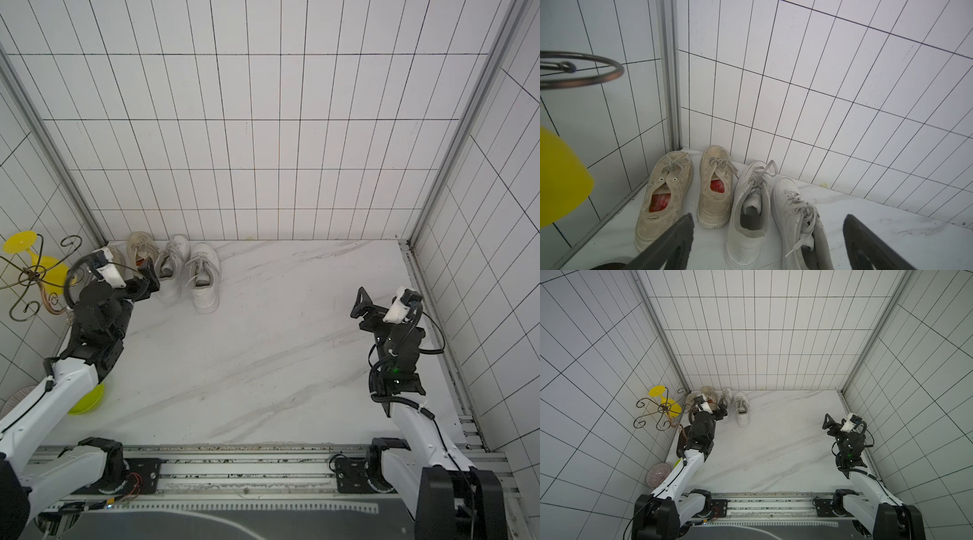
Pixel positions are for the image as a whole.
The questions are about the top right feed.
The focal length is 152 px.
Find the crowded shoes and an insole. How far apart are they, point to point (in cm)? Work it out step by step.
Crowded shoes: pixel (715, 206), depth ≈ 32.5 cm
Insole: pixel (659, 201), depth ≈ 29.3 cm
Difference in the image plane ≈ 10.0 cm
Depth difference = 32.5 − 29.3 = 3.2 cm
Total distance = √(difference in the image plane² + depth difference²) = √(10.0² + 3.2²) = 10.5 cm
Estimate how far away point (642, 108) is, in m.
0.386
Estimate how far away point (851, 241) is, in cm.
8.3
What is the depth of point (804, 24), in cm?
36.1
